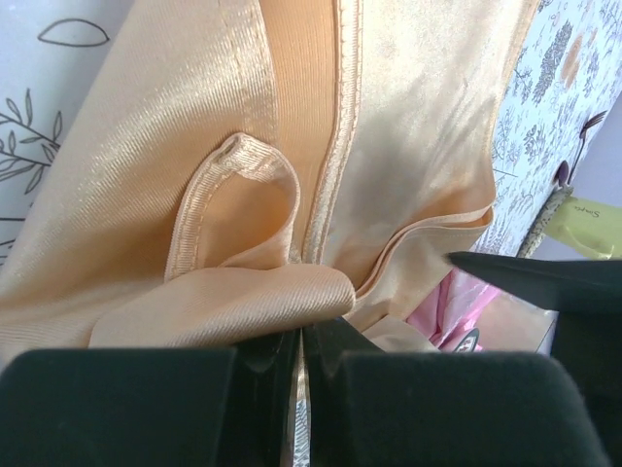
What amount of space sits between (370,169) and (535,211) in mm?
510

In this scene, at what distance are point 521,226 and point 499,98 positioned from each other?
0.358 meters

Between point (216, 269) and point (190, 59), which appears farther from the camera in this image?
point (216, 269)

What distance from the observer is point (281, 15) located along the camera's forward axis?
9.5 centimetres

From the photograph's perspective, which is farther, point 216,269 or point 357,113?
point 357,113

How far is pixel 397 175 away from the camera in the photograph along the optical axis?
0.180m

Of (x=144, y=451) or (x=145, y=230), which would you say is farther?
(x=145, y=230)

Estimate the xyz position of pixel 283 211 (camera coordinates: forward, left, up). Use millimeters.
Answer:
(121, 6, 8)

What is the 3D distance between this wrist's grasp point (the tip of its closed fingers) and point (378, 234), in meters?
0.063

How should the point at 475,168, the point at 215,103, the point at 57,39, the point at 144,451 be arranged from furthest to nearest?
the point at 475,168 > the point at 215,103 > the point at 57,39 > the point at 144,451

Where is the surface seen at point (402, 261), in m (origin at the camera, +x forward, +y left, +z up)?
(0.223, -0.058, -0.014)

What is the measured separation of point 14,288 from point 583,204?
2.304 feet

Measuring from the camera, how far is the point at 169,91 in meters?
0.079

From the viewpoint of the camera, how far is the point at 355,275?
7.60 inches

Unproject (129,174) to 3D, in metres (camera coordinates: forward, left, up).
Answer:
(0.081, 0.037, 0.013)

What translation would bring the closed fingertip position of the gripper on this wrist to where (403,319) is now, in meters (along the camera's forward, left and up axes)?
(0.103, -0.068, -0.037)

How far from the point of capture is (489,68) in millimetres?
200

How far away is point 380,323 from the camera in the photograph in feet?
0.758

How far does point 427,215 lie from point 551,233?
0.514m

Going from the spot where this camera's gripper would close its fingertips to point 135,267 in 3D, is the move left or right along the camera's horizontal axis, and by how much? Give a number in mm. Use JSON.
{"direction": "left", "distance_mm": 42}

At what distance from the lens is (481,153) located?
0.233m

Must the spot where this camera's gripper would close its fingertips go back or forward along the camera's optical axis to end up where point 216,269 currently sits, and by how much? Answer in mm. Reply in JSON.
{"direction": "back", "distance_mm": 46}

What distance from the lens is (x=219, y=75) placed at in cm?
8.5

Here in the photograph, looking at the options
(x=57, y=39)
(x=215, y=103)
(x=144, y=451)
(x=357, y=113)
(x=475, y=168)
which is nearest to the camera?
(x=144, y=451)

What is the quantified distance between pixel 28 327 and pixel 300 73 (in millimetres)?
93

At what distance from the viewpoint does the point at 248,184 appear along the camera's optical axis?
10.7cm

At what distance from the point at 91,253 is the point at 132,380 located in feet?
0.204
